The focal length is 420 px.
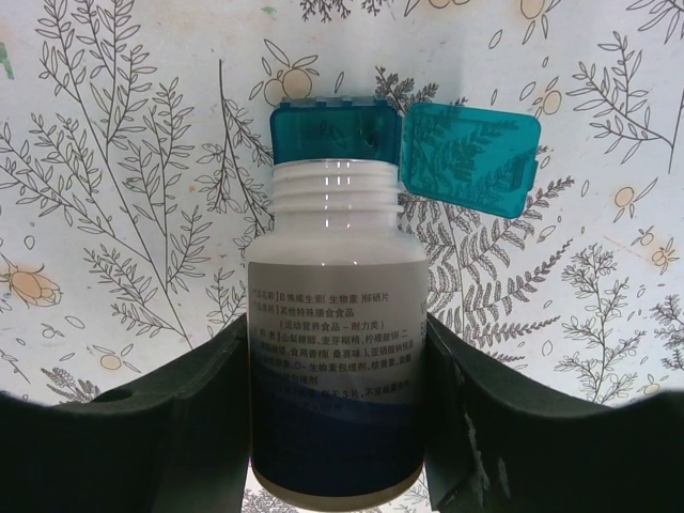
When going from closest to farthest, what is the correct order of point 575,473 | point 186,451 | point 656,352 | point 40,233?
1. point 575,473
2. point 186,451
3. point 40,233
4. point 656,352

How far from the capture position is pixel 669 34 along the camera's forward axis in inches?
5.55

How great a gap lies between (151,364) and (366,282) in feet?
0.463

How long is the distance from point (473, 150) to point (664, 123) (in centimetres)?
9.7

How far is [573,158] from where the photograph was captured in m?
0.161

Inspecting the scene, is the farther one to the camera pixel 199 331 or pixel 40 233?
pixel 199 331

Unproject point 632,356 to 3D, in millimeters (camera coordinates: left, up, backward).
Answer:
(-155, -51, -222)

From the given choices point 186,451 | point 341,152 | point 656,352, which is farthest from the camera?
point 656,352

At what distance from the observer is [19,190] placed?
14.8 centimetres

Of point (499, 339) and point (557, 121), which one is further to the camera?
point (499, 339)

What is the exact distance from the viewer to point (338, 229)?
0.106 metres

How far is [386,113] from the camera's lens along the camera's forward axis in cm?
11.8

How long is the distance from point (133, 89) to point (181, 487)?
0.121m

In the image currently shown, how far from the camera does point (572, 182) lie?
0.544 ft

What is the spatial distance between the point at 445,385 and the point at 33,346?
18.3cm

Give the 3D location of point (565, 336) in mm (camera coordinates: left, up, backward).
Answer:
(-113, -38, -210)

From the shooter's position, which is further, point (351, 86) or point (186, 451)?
point (351, 86)

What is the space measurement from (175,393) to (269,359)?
34mm

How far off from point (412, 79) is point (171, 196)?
0.095m

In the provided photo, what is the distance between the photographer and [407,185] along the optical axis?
132 mm

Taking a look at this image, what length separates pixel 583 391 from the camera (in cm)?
23.3

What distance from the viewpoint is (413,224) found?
0.556 ft

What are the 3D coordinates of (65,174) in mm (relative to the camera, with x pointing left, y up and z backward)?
(98, 31, -147)
